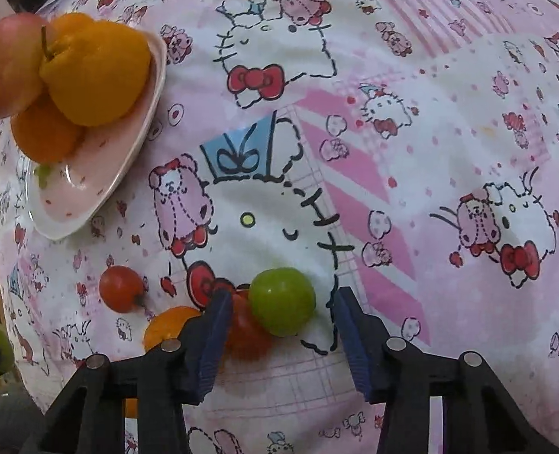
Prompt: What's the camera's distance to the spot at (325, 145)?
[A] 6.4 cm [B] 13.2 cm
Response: B

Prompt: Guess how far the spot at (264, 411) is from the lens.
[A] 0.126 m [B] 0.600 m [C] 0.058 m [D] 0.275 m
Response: A

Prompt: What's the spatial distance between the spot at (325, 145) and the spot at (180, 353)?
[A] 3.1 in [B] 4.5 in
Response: B

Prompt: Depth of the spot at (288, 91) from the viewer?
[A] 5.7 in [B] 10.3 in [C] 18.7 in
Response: A

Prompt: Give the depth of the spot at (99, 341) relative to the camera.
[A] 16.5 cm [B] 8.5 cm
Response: A

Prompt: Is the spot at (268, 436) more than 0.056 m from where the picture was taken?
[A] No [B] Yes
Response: B

